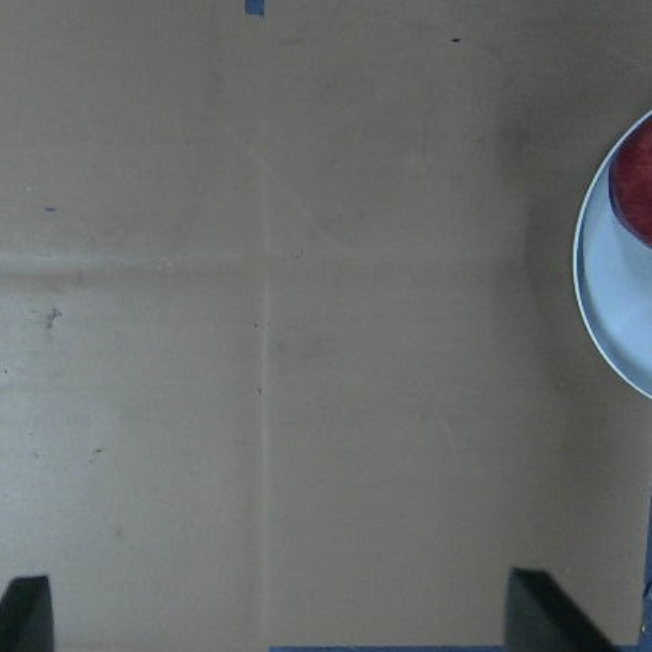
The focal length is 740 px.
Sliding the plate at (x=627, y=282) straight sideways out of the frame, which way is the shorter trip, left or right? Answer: Right.
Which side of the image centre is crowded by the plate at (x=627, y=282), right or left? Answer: Right.
